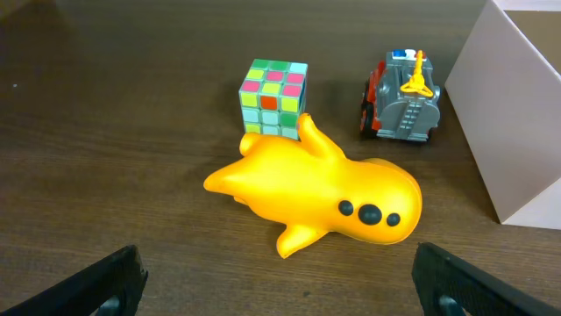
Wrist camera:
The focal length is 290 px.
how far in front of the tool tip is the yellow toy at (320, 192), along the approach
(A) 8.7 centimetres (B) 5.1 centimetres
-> A
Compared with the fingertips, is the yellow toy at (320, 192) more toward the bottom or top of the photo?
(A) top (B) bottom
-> A
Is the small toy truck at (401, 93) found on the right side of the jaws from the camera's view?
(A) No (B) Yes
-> B
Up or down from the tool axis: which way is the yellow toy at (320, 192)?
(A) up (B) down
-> B
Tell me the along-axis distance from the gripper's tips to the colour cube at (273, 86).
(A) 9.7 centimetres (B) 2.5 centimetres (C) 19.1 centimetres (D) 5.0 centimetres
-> C
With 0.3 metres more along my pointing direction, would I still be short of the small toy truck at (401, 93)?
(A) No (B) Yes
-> A
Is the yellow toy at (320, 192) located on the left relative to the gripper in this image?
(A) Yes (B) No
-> B
